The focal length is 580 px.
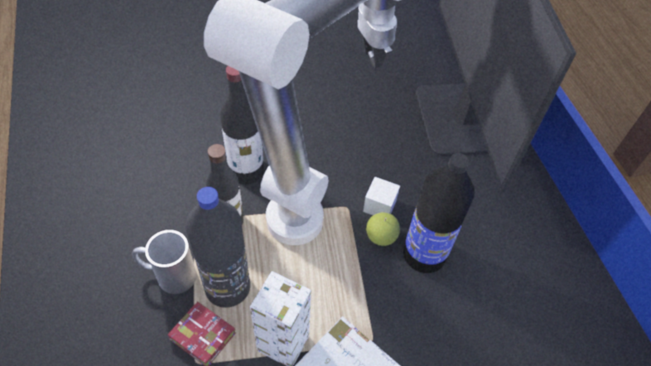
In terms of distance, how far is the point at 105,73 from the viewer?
4.702 feet

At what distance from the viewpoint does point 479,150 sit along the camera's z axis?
1.32m

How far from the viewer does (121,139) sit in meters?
1.31

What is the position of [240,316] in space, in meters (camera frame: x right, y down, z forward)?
(-0.158, 0.250, 1.078)

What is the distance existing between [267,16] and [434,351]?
2.243ft

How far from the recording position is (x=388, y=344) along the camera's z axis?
105.8cm

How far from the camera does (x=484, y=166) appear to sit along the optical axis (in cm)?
131.0

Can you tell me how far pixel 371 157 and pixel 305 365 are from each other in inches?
19.95

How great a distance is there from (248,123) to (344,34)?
569mm

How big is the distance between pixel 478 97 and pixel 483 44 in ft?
0.37

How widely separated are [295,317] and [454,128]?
68.5 centimetres

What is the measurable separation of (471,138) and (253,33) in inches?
31.43

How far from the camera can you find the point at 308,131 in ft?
4.43

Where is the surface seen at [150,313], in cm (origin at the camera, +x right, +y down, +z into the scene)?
(-32.6, 24.3, 107.6)

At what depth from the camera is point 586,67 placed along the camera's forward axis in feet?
8.14

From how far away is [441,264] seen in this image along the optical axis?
113.1 cm

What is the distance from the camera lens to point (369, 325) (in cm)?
107.7

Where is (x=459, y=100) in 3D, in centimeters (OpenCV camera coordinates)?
(32.9, -20.3, 141.5)
